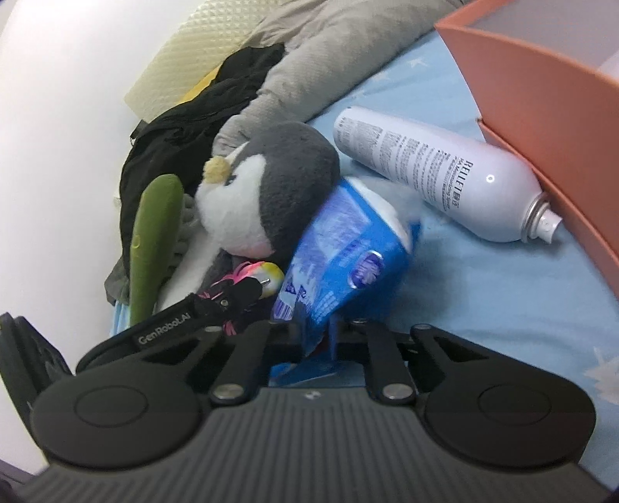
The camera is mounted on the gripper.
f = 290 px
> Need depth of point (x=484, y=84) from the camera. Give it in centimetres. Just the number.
13.0
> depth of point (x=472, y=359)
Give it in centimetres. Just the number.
6.9
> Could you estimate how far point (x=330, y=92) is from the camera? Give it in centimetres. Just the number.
38.6
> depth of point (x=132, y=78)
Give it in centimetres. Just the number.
133.8
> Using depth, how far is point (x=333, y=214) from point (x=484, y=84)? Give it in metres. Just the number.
0.127
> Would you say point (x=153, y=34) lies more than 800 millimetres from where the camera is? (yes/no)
yes
